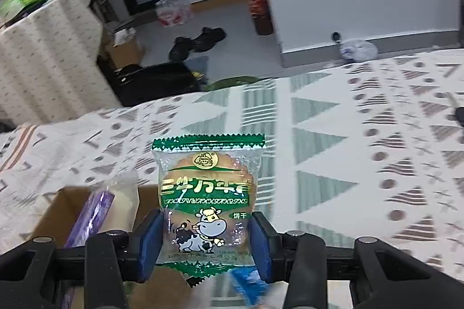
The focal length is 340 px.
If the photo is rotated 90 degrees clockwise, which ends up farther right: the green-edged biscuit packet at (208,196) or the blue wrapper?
the green-edged biscuit packet

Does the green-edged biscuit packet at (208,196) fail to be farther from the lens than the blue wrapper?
yes

